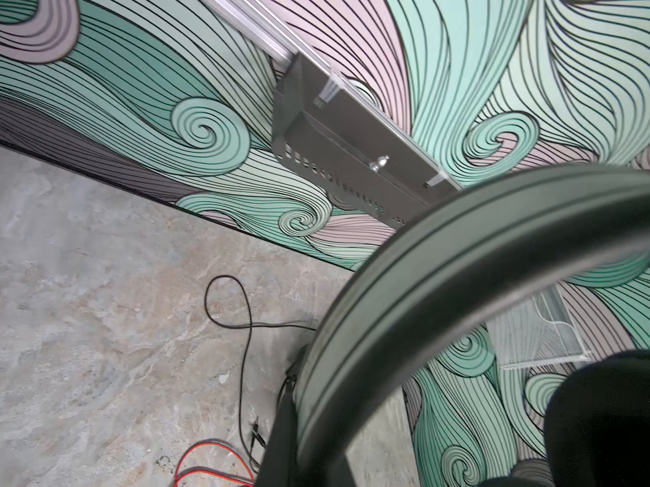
**Question:** Who's farther from the camera here, the spot at pixel (74, 390) or the spot at pixel (267, 196)?
**Answer:** The spot at pixel (267, 196), it's more distant.

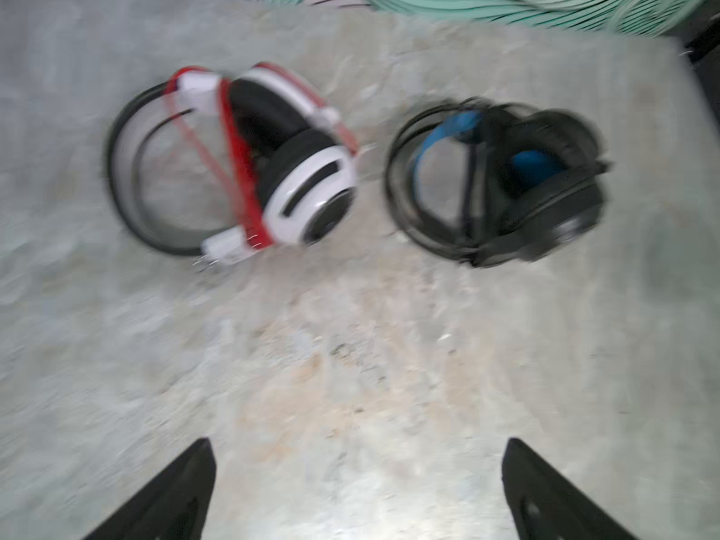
**Question:** Who's farther from the camera here, the spot at pixel (531, 283) or the spot at pixel (197, 79)?
**Answer:** The spot at pixel (531, 283), it's more distant.

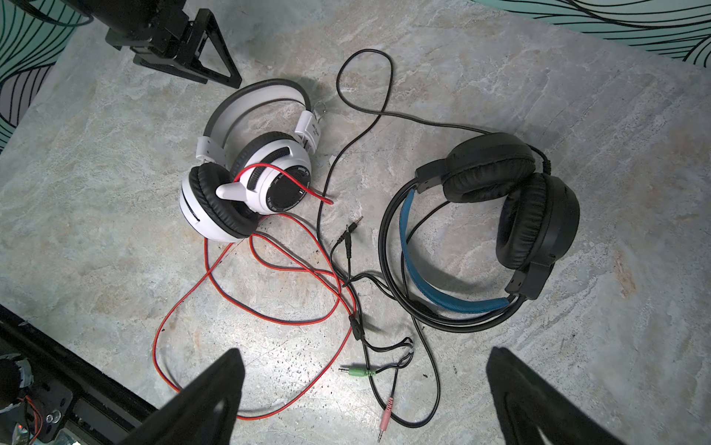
**Question:** Who's farther from the camera here, the spot at pixel (373, 267) or the spot at pixel (327, 59)?
**Answer:** The spot at pixel (327, 59), it's more distant.

